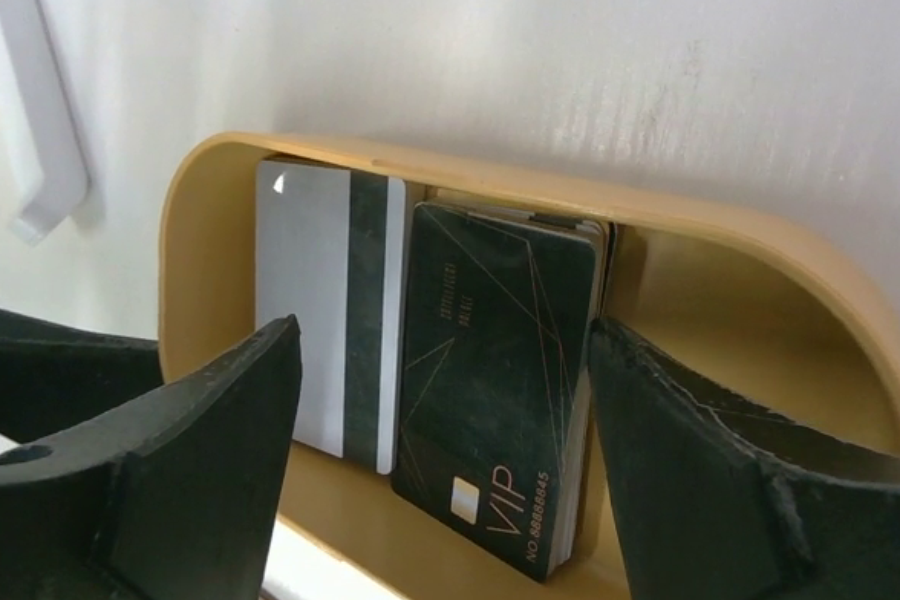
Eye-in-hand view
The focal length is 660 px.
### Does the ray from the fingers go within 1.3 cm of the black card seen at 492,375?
no

